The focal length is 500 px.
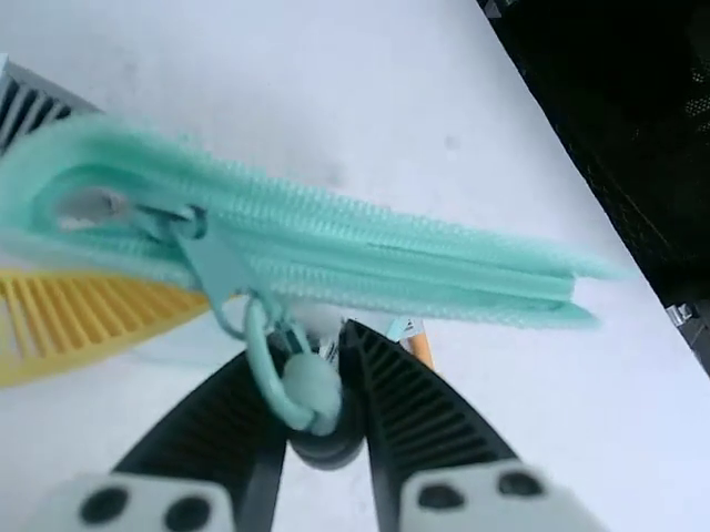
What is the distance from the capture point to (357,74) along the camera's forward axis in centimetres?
37.8

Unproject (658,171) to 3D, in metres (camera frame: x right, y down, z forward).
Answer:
(0.306, -0.100, 0.525)

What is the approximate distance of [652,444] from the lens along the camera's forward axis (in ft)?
1.28

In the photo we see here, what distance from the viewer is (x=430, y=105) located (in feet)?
1.31

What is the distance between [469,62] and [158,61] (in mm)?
251

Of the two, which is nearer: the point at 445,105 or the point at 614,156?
the point at 445,105

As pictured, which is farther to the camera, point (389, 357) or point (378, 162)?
point (378, 162)

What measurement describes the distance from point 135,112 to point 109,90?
1.9 centimetres

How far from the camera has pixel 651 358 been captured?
417 mm

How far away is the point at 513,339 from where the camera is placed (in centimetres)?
36.7

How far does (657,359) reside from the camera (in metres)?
0.42

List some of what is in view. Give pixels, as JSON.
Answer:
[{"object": "pouch", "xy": [366, 249]}, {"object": "slider", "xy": [183, 222]}]

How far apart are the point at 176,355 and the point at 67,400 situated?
0.06m

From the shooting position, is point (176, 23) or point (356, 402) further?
point (176, 23)

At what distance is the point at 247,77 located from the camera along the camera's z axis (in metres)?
0.34

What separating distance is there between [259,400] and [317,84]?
0.990 ft

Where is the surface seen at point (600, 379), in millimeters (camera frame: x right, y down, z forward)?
(182, 88, 389)

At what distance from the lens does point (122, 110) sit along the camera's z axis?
300 mm
